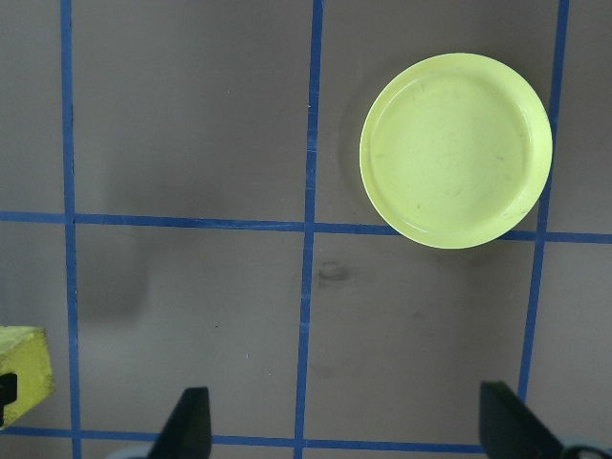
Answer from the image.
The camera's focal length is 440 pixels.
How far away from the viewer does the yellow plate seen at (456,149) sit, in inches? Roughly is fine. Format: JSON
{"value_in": 17}

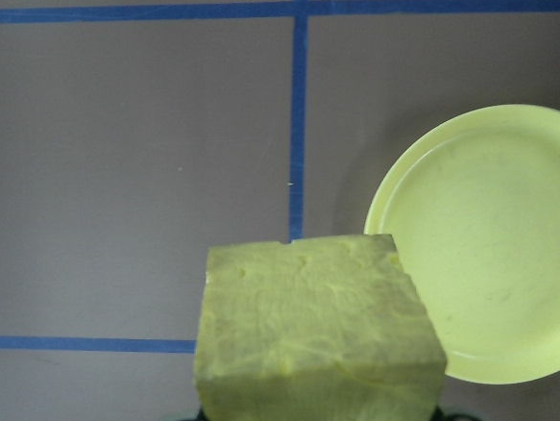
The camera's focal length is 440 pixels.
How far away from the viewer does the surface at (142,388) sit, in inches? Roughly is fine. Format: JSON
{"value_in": 13}

